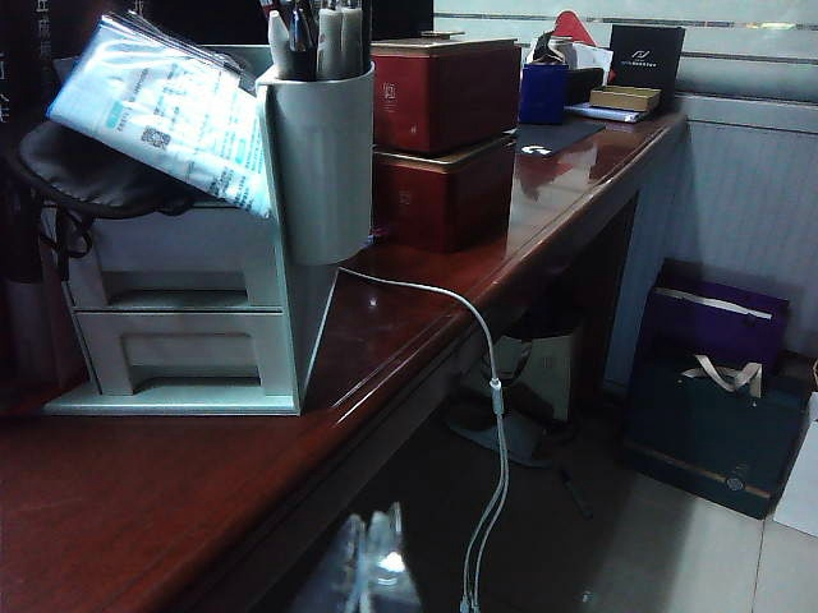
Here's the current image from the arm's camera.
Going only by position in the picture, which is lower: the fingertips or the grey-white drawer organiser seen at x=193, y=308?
The fingertips

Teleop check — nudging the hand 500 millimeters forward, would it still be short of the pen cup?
No

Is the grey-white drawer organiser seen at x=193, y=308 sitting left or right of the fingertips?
Left

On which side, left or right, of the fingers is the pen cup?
Left

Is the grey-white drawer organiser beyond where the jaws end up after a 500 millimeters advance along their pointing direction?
No

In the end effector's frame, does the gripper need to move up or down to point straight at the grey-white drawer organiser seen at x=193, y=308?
Down

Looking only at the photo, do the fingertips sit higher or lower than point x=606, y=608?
Higher

